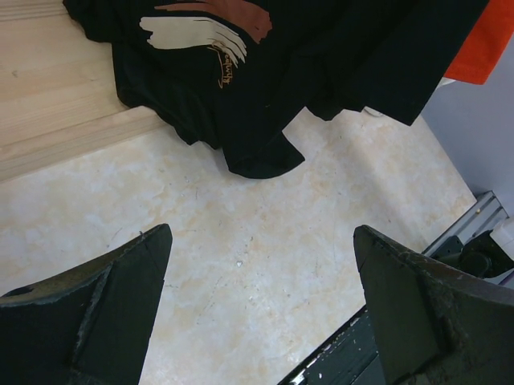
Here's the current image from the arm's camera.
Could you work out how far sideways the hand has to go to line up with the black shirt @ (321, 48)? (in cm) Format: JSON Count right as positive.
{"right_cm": 5.7}
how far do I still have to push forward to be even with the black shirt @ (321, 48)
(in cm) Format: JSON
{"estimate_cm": 23.0}
